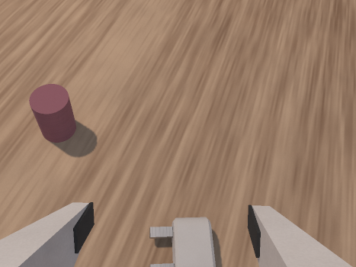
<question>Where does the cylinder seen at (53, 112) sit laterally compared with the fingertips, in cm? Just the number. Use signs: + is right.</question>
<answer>-8.7</answer>
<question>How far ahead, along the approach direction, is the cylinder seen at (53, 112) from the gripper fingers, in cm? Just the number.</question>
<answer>9.3</answer>
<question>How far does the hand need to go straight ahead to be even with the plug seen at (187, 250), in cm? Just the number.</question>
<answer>6.1</answer>
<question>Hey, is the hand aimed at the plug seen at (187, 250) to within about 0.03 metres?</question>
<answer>No.</answer>
